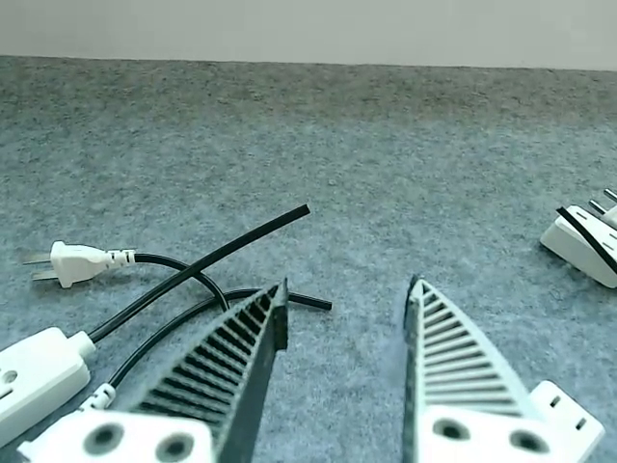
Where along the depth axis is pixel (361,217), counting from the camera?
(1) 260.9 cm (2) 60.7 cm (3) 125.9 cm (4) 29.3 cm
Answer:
4
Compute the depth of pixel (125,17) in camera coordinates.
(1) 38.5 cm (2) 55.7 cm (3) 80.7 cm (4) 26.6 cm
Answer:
1
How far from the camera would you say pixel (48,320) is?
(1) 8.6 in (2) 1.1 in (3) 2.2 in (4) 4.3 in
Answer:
1
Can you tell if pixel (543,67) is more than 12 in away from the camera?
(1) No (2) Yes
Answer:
2
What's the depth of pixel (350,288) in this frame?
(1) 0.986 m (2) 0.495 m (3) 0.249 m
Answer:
3
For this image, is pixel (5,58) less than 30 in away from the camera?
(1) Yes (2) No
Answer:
1
